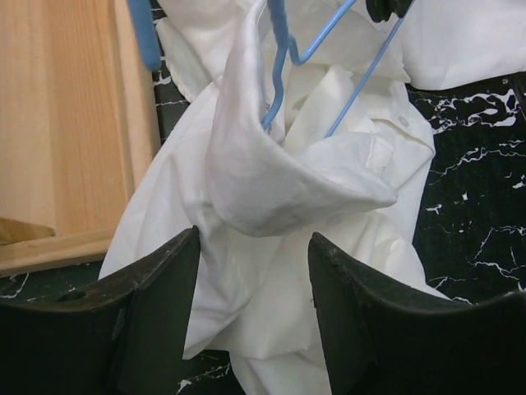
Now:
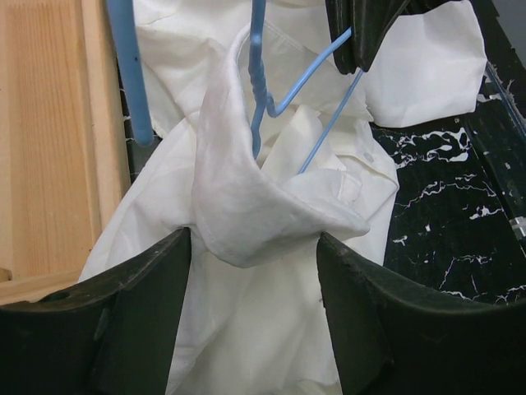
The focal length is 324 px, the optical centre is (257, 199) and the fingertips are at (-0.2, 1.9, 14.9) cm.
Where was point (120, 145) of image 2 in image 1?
[150, 109]
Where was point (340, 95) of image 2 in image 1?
[374, 52]
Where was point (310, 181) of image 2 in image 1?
[335, 146]
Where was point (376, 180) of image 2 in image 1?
[411, 146]
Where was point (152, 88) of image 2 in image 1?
[180, 51]
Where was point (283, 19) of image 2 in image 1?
out of view
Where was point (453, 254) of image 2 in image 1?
[491, 224]
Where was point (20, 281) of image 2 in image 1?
[62, 237]
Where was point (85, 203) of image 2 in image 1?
[119, 167]
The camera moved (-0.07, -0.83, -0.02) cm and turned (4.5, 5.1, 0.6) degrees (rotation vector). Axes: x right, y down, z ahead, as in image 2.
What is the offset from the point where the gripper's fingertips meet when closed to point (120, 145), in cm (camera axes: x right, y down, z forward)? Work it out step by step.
Match in image 1: (150, 109)
Lens distortion: small
Without the rotation = (150, 109) rotated by (-4.5, -5.1, -0.6) degrees = (118, 135)
Disparity in y = 135 - 145 = -10 px
Pixels from centre = 135 - 199 = -64 px
Depth = (focal length * move down - pixels from centre * move ahead) / disparity = (324 * (-0.83) - (-64) * (-0.02)) / (-10) = (-268.92 - 1.28) / (-10) = -270.2 / (-10) = 27.0 cm
Right of the camera = (x - centre x) * depth / focal length = (120 - 257) * 27.0 / 324 = -11.4 cm
Down from the camera = (y - centre y) * depth / focal length = (145 - 199) * 27.0 / 324 = -4.5 cm
Offset = (right, down, depth) - fingertips = (-11.4, -4.5, 27.0) - (-0.2, 1.9, 14.9) = (-11.2, -6.4, 12.1) cm
Between the fingers? no
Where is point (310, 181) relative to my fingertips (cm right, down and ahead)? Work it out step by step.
Match in image 1: (335, 146)
Lens distortion: small
Without the rotation = (335, 146) rotated by (-4.5, -5.1, -0.6) degrees = (304, 172)
Disparity in y = 172 - 181 = -9 px, too small to triangulate
Depth by eye ~ 20.3 cm
Right of the camera = (x - centre x) * depth / focal length = (310 - 257) * 20.3 / 324 = 3.3 cm
Down from the camera = (y - centre y) * depth / focal length = (181 - 199) * 20.3 / 324 = -1.1 cm
Offset = (right, down, depth) - fingertips = (3.3, -1.1, 20.3) - (-0.2, 1.9, 14.9) = (3.5, -3.0, 5.4) cm
Between the fingers? no
